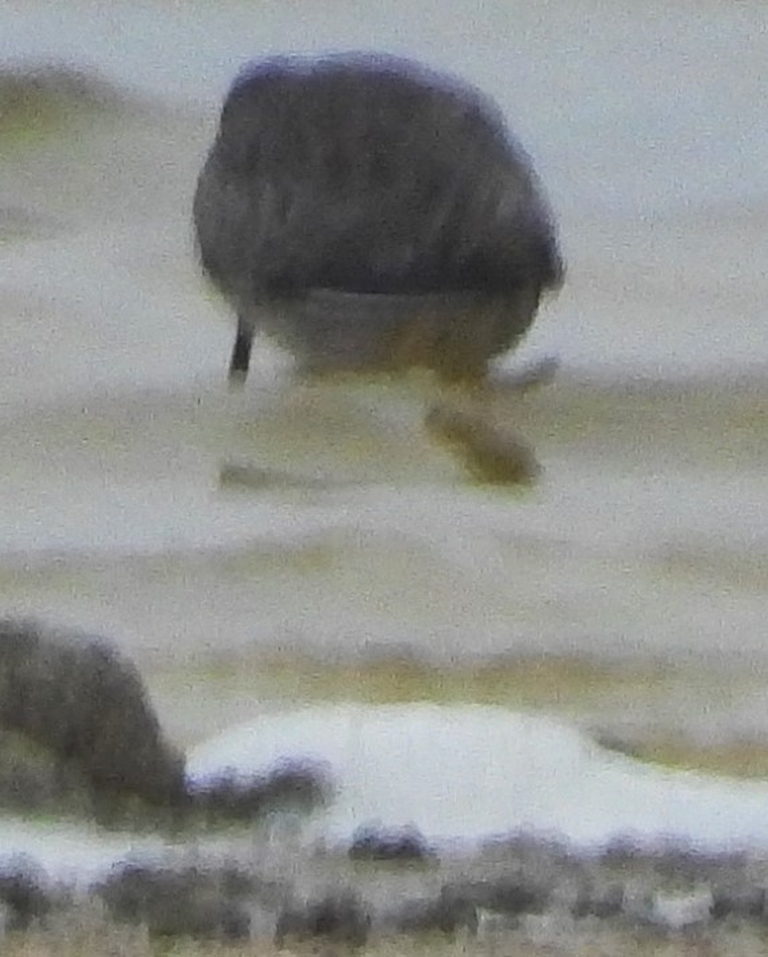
The bird — depth? [inches] Answer: approx. 27.5 inches
The bird — how wide is it in reality? [inches] Answer: approx. 4.3 inches
